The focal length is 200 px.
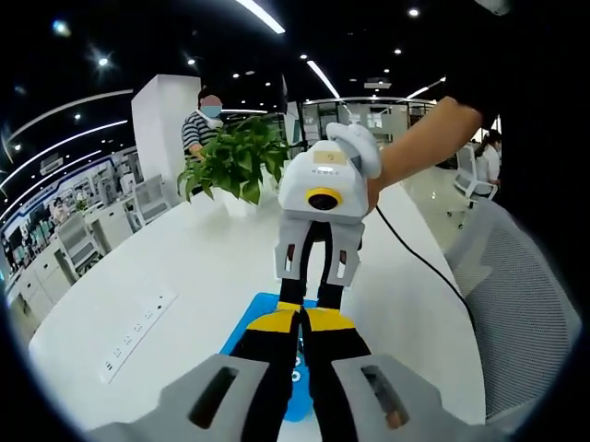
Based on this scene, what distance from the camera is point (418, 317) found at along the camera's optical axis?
242mm

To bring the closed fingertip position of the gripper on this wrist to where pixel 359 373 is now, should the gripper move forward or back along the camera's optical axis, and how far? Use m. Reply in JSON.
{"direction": "back", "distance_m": 0.070}

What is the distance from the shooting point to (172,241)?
582 mm

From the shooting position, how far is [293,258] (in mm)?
179

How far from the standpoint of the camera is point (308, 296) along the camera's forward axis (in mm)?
331

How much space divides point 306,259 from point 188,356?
0.260 metres

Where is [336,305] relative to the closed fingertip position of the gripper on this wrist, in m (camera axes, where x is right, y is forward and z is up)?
(0.029, 0.042, -0.015)

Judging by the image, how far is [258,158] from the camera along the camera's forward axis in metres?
0.573

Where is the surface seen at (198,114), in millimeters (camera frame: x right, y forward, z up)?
(-783, 1206, 839)

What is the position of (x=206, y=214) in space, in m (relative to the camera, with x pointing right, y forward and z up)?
(-0.400, 0.782, 0.034)

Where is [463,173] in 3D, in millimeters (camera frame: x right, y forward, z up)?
(1856, 1561, 545)

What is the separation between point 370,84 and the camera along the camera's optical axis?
4383 millimetres

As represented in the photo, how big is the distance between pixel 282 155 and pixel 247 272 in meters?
0.391

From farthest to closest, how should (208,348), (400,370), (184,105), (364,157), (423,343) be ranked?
(184,105)
(208,348)
(423,343)
(364,157)
(400,370)

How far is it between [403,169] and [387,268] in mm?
214

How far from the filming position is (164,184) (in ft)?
8.191

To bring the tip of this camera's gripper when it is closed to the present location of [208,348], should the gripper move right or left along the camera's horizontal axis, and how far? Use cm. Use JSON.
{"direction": "left", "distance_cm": 14.7}

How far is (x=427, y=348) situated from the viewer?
18.8cm

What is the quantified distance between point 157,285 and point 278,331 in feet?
1.538

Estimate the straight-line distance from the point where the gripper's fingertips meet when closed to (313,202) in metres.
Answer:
0.080

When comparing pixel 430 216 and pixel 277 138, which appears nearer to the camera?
pixel 277 138

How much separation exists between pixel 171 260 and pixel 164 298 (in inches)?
6.79

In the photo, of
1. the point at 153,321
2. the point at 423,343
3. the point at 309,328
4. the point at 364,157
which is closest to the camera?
the point at 309,328

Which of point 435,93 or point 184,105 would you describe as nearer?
point 184,105

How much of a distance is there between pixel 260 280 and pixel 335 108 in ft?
20.794

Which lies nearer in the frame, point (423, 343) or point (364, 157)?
point (364, 157)

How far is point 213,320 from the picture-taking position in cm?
29.0
